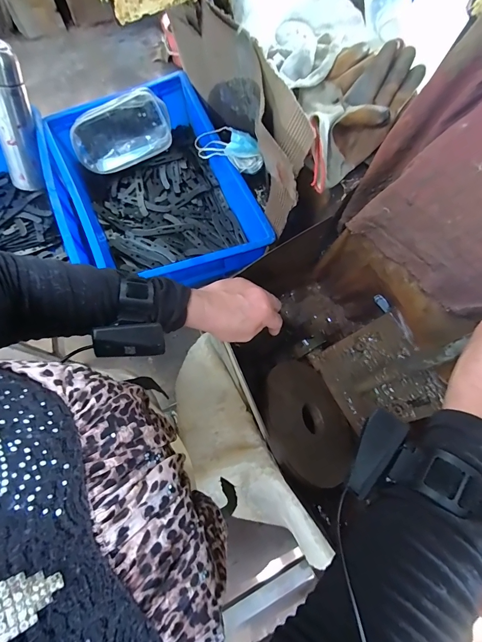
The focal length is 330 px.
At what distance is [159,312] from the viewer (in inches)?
14.15

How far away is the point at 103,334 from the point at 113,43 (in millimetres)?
1973

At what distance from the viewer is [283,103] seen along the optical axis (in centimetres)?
40.9

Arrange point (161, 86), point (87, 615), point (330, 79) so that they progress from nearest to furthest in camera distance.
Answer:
1. point (87, 615)
2. point (330, 79)
3. point (161, 86)

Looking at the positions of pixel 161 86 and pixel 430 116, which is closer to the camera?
pixel 430 116

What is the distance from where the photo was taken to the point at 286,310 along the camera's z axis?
64.7 centimetres

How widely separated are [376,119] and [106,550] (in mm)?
520

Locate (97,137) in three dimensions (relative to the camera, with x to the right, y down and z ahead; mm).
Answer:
(-286, -367, 651)

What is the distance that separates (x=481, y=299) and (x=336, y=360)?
245mm

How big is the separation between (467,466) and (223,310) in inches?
10.55

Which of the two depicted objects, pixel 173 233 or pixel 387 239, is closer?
pixel 387 239

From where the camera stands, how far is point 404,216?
368mm

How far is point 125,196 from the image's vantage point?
685 mm

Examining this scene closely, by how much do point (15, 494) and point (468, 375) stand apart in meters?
0.311

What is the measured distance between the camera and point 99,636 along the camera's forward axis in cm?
15.5

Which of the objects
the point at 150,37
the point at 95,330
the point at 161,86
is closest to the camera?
the point at 95,330

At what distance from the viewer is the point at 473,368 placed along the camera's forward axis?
257 millimetres

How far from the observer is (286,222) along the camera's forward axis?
562mm

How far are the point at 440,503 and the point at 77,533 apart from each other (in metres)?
0.223

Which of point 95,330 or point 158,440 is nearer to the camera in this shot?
point 158,440

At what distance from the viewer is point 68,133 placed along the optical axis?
0.657 metres

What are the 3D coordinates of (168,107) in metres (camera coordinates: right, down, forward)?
(-0.154, -0.453, 0.694)

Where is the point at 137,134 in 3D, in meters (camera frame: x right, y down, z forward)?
(-0.210, -0.378, 0.661)
